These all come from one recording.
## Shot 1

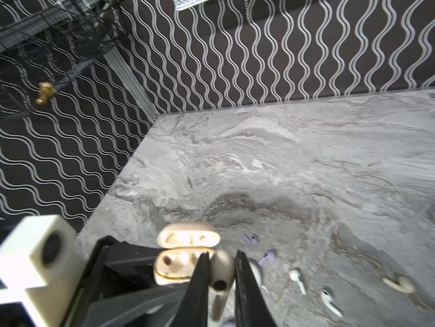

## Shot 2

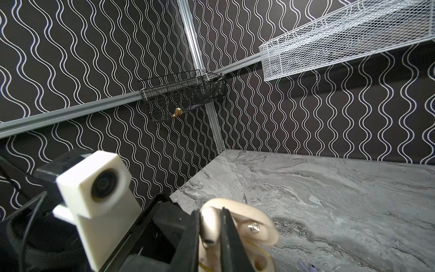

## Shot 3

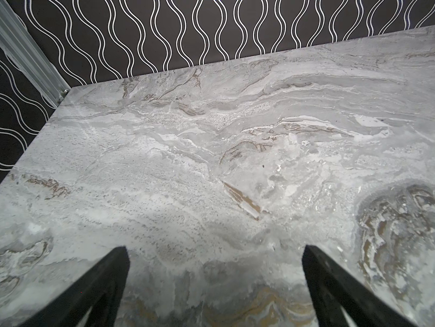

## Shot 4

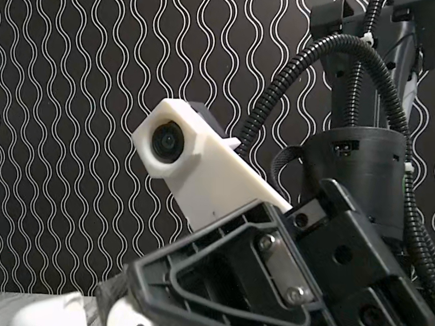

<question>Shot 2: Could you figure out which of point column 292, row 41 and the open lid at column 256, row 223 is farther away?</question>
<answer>point column 292, row 41</answer>
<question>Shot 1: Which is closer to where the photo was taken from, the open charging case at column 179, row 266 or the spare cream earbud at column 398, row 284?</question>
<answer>open charging case</answer>
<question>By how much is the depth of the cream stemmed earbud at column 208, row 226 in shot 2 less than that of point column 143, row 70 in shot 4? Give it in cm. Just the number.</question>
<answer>65.3</answer>
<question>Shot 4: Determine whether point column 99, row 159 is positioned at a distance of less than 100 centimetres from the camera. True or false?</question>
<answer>True</answer>
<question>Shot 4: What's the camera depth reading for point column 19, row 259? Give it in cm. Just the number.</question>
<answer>81.2</answer>
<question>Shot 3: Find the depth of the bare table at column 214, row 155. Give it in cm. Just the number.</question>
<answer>21.8</answer>
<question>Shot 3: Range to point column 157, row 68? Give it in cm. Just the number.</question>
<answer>40.2</answer>
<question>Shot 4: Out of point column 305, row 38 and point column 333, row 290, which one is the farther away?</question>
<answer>point column 305, row 38</answer>
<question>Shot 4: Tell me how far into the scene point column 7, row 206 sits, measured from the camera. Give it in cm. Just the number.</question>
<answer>80.2</answer>
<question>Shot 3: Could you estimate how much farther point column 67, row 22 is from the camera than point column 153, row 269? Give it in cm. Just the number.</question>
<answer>17.3</answer>
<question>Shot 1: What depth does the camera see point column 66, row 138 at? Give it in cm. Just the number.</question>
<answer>54.8</answer>
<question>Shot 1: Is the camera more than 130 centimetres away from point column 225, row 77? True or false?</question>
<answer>False</answer>
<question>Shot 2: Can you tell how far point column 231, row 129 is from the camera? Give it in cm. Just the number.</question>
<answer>86.3</answer>
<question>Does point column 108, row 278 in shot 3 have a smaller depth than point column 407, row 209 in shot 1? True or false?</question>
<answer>True</answer>
